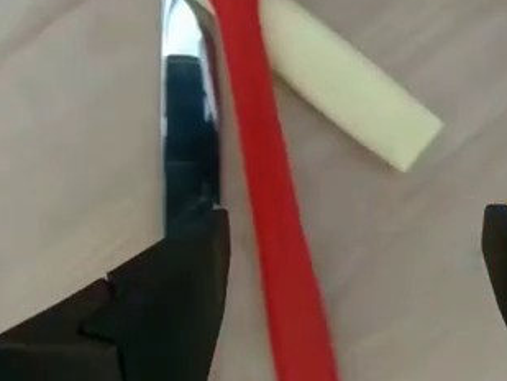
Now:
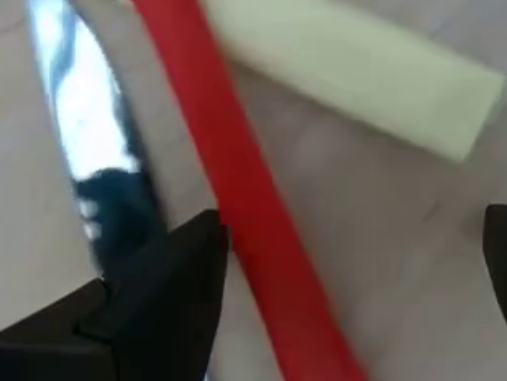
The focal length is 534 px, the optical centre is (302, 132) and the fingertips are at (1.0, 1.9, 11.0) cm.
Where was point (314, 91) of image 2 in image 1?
[322, 105]
